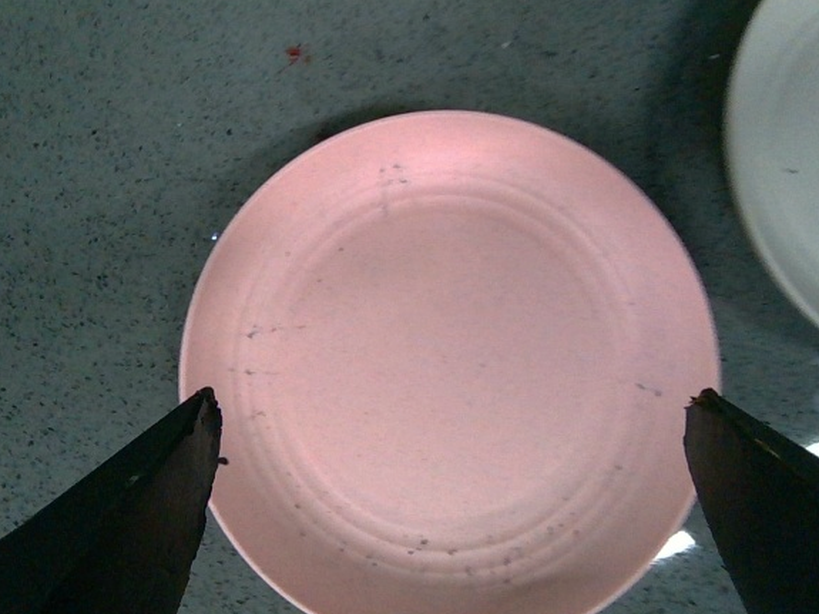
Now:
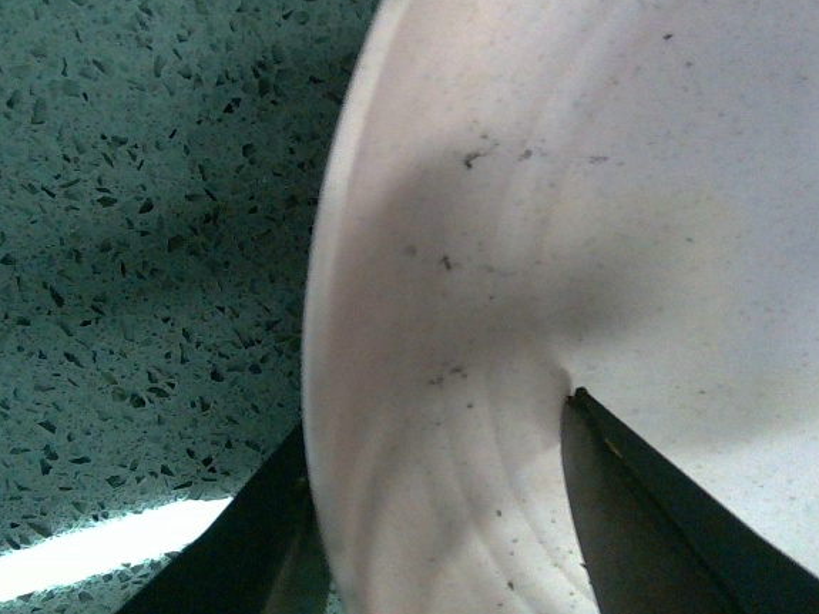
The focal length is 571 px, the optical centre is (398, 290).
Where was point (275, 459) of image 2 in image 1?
on the gripper
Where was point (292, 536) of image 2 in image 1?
on the gripper
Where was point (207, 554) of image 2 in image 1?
on the gripper
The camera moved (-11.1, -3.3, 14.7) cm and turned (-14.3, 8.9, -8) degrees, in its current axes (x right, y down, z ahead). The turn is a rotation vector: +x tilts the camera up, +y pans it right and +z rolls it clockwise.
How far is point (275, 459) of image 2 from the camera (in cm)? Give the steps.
In image 1: it moves with the camera, so can't triangulate
Depth ≈ 8.0 cm
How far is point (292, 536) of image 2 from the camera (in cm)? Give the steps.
In image 1: it moves with the camera, so can't triangulate
Depth ≈ 6.6 cm
